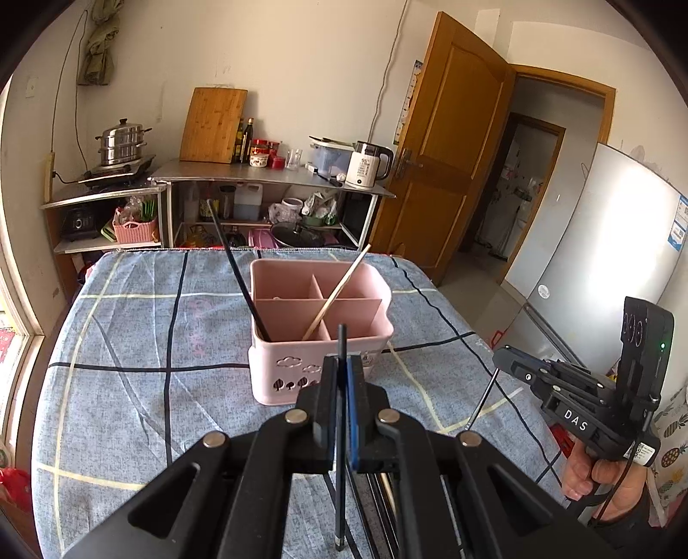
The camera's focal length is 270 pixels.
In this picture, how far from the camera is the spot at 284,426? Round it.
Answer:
7 centimeters
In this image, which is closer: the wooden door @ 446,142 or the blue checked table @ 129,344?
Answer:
The blue checked table
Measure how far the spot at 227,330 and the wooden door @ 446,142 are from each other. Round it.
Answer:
159 centimeters
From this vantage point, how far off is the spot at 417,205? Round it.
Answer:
154 centimeters
